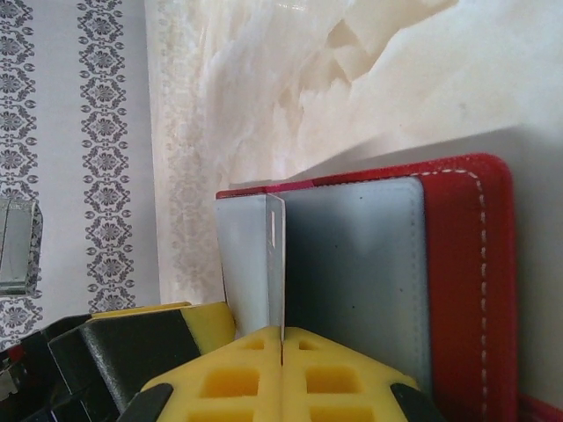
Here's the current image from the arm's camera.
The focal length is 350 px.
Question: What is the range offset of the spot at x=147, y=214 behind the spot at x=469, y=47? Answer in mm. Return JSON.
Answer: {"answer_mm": 538}

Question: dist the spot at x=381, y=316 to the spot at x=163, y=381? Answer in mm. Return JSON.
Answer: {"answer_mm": 47}

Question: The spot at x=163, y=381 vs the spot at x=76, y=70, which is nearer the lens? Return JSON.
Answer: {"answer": "spot at x=163, y=381"}

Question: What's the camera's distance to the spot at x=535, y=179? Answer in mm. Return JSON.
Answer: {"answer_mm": 56}

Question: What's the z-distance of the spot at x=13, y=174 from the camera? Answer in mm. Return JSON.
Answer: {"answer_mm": 527}

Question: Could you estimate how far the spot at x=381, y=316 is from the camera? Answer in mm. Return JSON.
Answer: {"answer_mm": 78}

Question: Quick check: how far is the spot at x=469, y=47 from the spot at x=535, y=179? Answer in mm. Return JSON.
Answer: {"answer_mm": 28}

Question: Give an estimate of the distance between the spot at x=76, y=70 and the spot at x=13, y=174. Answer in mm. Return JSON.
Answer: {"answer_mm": 199}

